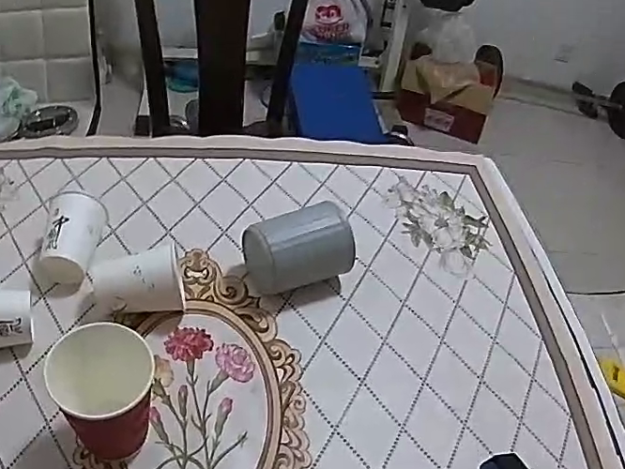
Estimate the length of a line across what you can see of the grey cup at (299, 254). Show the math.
True size ~ 8.3 cm
Opposite edges: (288, 212), (308, 286)
Size in the image = sqrt((308 - 288)**2 + (286 - 212)**2) = 77 px
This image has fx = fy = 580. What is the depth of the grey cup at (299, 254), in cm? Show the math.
Distance = focal length * true size / size in the image = 580 * 8.3 / 77 = 62.5 cm
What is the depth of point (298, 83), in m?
1.943
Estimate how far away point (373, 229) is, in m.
0.732
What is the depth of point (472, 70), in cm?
209.5
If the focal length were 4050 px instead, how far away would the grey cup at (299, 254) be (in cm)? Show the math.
Distance = focal length * true size / size in the image = 4050 * 8.3 / 77 = 436.6 cm
